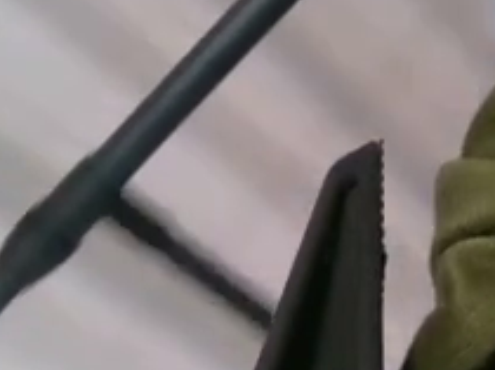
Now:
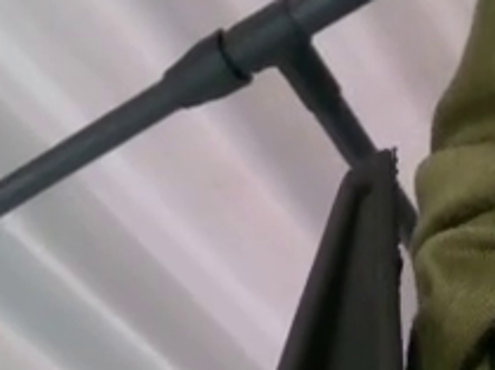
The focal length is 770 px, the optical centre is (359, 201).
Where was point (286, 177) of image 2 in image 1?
[168, 327]
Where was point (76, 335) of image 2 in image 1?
out of view
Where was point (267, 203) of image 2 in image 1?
[157, 358]
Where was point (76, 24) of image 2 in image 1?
out of view
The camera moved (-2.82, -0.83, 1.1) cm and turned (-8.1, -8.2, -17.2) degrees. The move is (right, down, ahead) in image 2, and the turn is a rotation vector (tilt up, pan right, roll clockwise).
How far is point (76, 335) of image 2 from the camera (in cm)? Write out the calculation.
Match in image 1: out of view, so can't triangulate
Depth ≈ 136.4 cm
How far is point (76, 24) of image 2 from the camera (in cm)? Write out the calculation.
Match in image 1: out of view, so can't triangulate
Depth ≈ 105.9 cm
